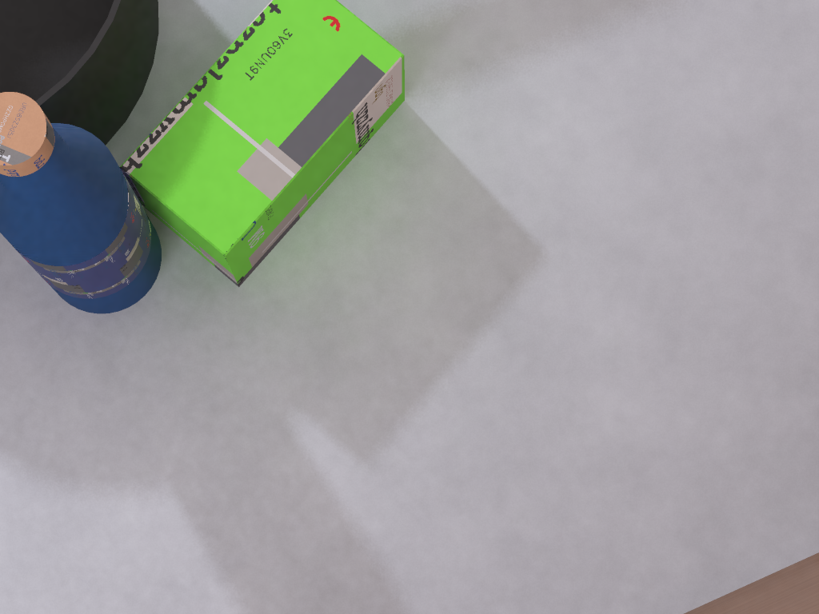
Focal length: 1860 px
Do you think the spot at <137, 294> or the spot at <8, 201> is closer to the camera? the spot at <8, 201>
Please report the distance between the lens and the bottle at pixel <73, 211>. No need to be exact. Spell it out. seven hundred ninety-one millimetres
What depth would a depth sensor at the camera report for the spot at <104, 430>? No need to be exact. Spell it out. nine hundred thirty-six millimetres
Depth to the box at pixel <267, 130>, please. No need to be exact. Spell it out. eight hundred eighty-nine millimetres
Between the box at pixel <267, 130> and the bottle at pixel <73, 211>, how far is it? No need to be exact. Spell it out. one hundred thirty-one millimetres
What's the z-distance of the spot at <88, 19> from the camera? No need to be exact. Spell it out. nine hundred seventy-two millimetres
